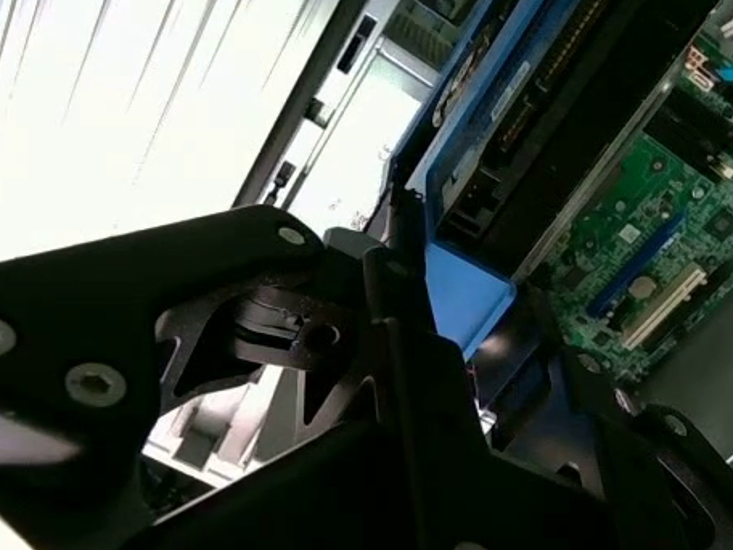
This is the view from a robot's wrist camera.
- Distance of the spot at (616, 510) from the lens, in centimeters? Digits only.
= 8.0
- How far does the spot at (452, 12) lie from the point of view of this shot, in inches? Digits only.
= 11.5
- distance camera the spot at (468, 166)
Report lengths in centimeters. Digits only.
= 13.8
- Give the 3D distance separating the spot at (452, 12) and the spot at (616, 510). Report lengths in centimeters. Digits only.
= 26.0
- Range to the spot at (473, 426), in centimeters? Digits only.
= 8.3
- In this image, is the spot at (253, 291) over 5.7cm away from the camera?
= yes
